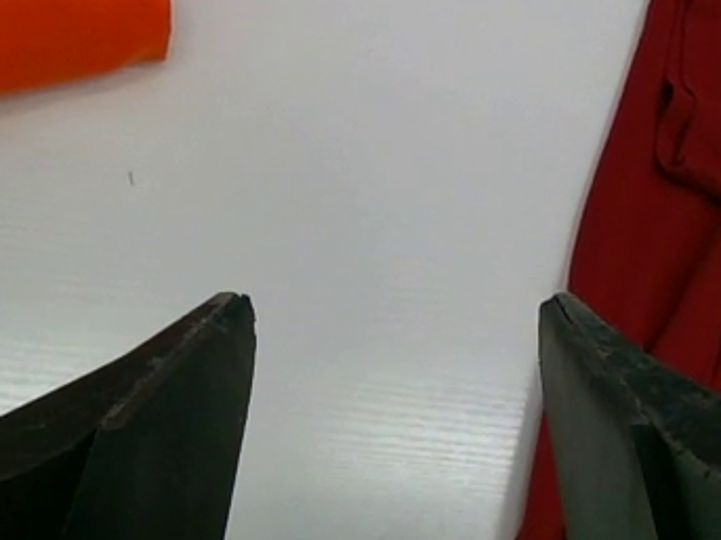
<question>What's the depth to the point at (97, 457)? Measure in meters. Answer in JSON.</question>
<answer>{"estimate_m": 0.084}</answer>
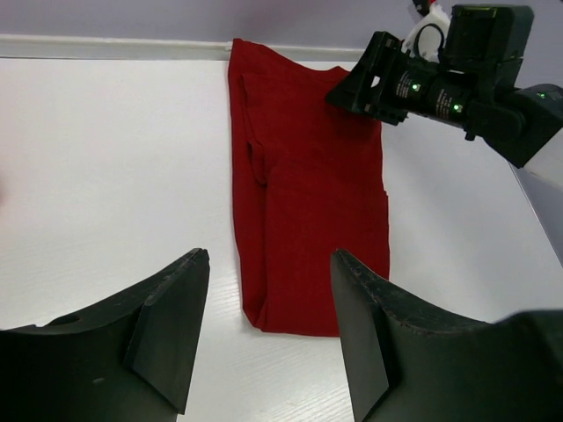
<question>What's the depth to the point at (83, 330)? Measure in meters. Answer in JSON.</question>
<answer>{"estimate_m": 0.062}</answer>
